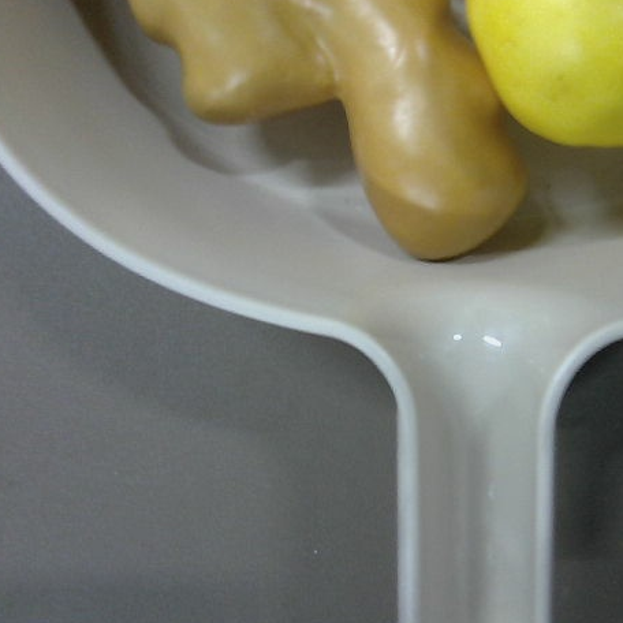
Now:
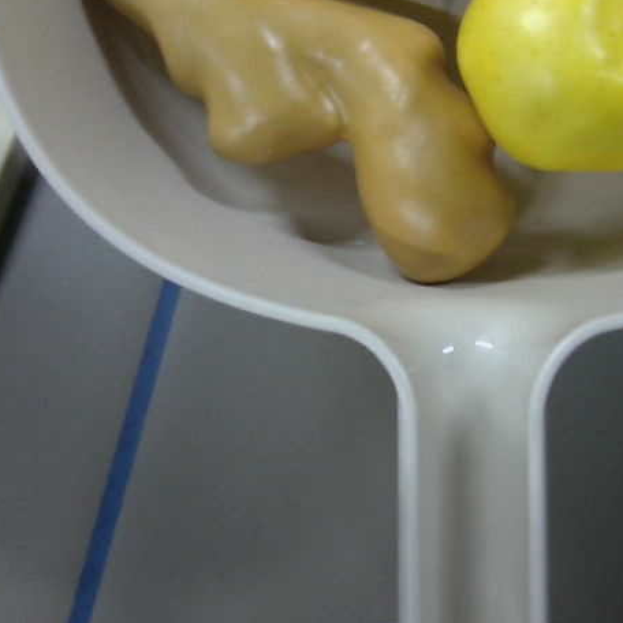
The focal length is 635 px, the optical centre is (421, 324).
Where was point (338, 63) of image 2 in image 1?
moved
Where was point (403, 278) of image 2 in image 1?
moved
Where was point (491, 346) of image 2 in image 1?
moved
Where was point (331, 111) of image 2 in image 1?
moved
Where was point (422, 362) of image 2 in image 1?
moved
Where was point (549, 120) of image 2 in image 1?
moved
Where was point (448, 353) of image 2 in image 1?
moved
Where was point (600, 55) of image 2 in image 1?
moved
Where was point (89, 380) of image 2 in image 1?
out of view
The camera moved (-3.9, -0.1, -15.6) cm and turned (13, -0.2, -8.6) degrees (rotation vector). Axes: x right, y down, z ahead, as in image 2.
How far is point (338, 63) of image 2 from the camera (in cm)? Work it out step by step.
Match in image 1: it moved, so can't triangulate
Depth ≈ 15.0 cm
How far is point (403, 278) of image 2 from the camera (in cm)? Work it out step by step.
Match in image 1: it moved, so can't triangulate
Depth ≈ 16.2 cm
